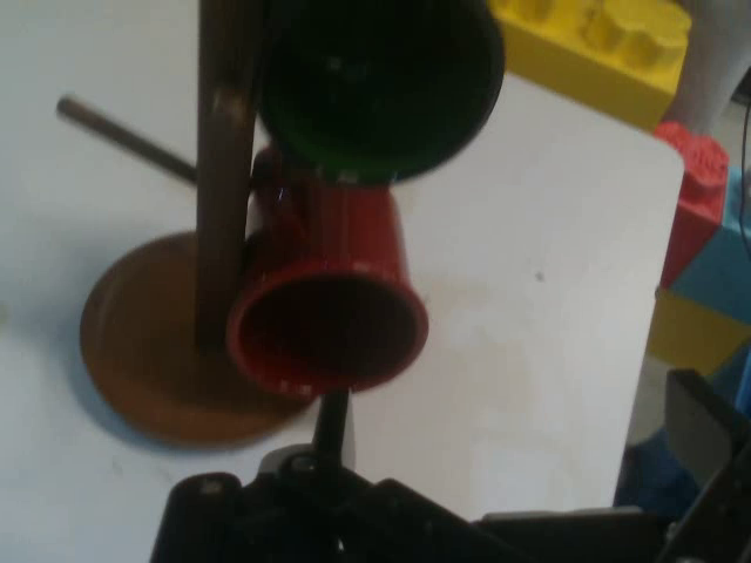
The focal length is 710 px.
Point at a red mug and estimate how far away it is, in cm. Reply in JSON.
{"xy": [330, 317], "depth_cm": 41.1}
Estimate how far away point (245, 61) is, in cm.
26.0
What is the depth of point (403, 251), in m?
0.361
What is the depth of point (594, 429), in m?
0.450
